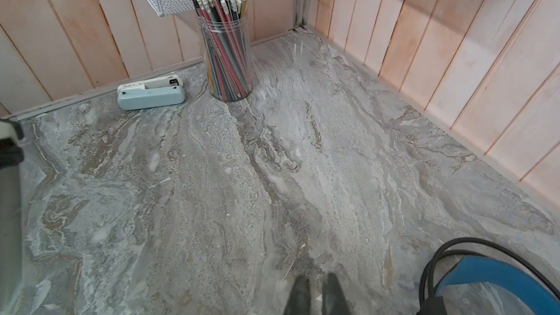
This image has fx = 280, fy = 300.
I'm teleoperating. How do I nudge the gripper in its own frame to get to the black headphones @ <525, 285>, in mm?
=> 257 mm to the right; 221 mm down; 157 mm forward
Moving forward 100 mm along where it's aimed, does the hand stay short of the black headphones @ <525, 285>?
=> yes
